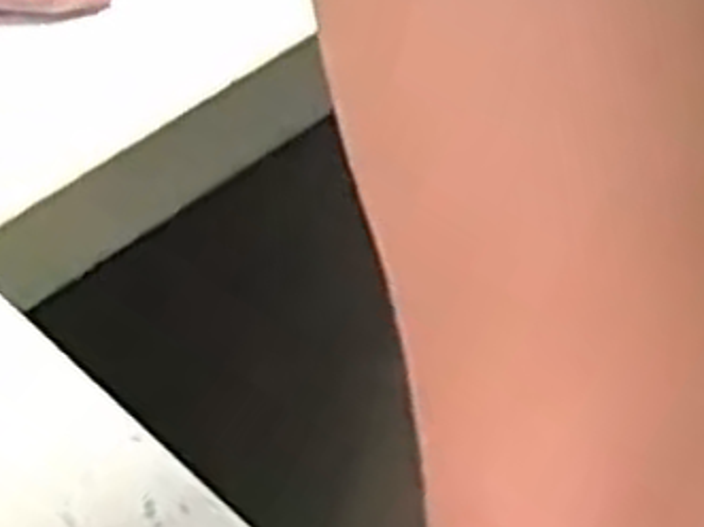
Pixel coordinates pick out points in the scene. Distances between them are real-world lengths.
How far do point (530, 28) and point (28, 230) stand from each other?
374mm

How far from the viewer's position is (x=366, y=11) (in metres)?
0.243

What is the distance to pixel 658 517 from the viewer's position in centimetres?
25.2

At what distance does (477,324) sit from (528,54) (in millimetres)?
47

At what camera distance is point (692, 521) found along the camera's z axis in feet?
0.835

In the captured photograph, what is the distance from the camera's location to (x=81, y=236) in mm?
589

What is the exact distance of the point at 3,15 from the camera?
628mm

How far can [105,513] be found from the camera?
47.2cm

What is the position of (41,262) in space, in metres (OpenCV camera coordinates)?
(-0.121, -0.001, 0.579)

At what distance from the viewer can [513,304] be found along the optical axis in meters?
0.237

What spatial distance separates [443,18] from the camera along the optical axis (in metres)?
0.229

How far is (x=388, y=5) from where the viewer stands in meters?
0.237

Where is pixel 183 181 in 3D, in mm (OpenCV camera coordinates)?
(-70, -34, 614)

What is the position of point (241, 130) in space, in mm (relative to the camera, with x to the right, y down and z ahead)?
(-47, -57, 624)
